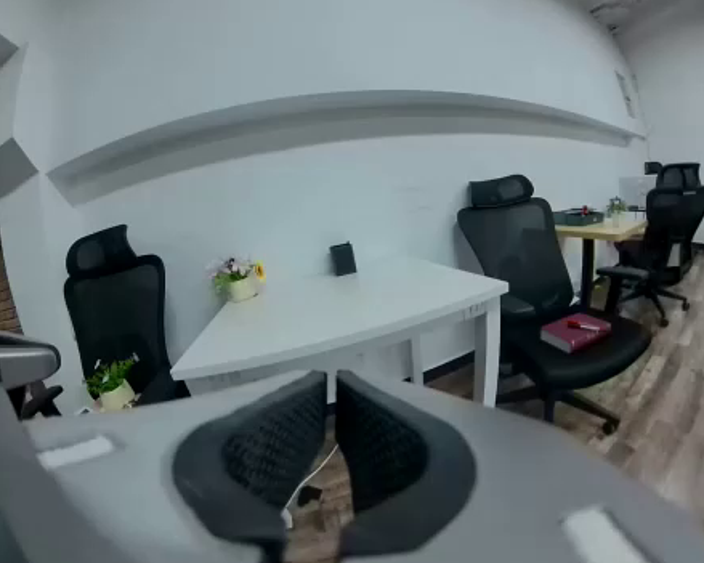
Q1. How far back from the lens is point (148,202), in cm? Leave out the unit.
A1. 77.5

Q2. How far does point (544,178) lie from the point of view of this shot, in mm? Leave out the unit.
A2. 1408

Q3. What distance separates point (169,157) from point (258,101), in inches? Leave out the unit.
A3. 17.8

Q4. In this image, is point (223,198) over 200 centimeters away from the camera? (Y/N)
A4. N

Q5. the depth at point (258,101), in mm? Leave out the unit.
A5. 701

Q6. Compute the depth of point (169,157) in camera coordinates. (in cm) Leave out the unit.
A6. 76.0

